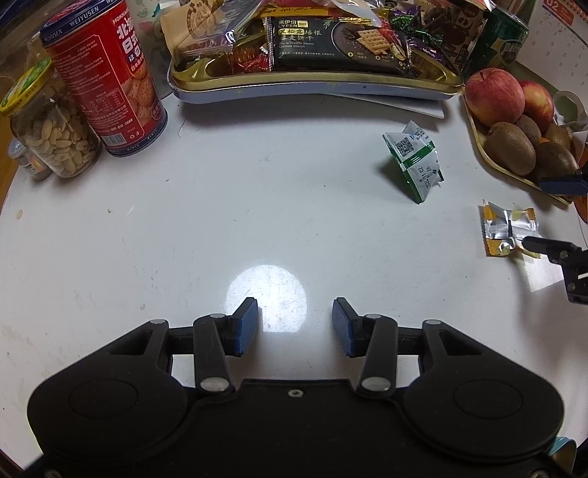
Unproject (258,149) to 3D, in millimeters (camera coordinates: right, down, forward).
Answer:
(-33, -79, 230)

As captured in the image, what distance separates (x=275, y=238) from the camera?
0.200m

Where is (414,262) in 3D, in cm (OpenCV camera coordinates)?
(9.1, 1.8, 19.8)

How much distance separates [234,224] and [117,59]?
0.166 meters

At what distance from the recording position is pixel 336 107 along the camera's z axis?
25.5 centimetres

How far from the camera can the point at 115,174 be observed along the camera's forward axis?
0.711ft

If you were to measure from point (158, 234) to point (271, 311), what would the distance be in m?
0.107

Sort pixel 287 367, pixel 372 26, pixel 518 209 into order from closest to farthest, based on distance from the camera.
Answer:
pixel 287 367
pixel 372 26
pixel 518 209

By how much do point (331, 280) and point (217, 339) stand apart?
12.2 centimetres

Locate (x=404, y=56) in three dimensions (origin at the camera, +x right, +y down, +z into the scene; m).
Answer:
(0.103, -0.174, 0.202)

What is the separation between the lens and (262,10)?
0.707 feet

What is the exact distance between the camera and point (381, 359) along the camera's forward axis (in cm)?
7.0

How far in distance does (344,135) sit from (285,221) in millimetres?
106

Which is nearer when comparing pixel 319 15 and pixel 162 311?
pixel 162 311

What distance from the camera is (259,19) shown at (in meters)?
0.206

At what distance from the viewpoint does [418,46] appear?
0.216 metres

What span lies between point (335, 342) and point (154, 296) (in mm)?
133

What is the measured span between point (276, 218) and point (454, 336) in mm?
154

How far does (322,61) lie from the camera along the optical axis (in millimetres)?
192

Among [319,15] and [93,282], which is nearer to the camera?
[93,282]

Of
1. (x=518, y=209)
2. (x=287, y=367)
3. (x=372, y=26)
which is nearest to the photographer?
(x=287, y=367)

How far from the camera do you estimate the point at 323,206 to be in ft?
0.695

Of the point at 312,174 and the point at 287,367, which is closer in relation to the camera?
the point at 287,367
